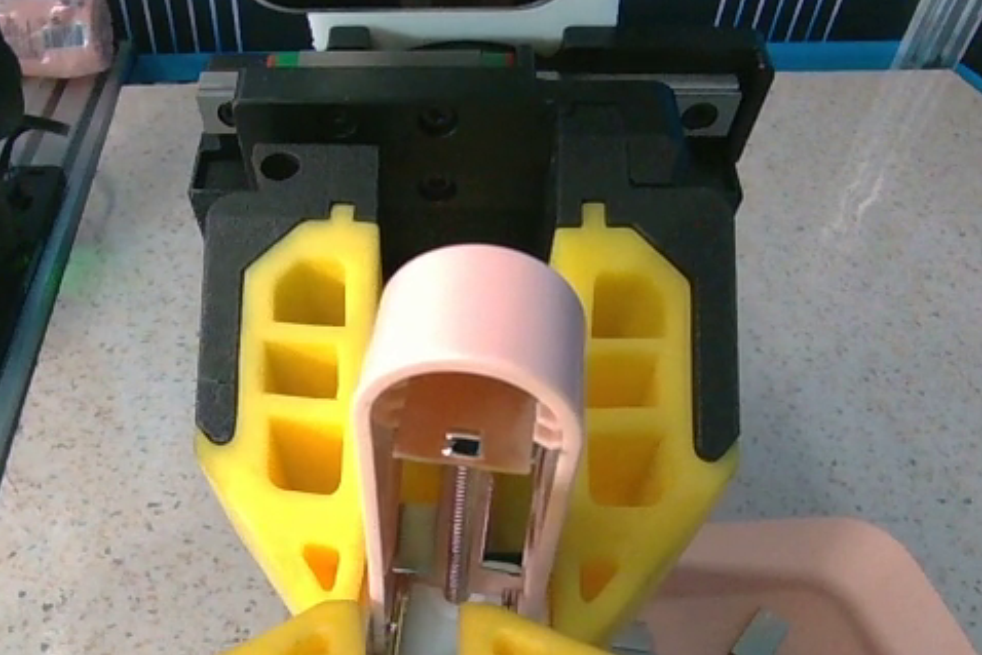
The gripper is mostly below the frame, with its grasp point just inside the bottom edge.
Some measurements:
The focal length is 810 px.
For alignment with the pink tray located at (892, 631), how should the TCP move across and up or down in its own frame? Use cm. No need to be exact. It's 18 centimeters to the right and 15 centimeters down in the gripper's frame.
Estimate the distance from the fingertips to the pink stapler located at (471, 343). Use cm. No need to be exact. 4 centimeters, roughly.
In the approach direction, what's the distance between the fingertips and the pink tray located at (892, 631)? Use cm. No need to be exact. 15 centimeters or so.
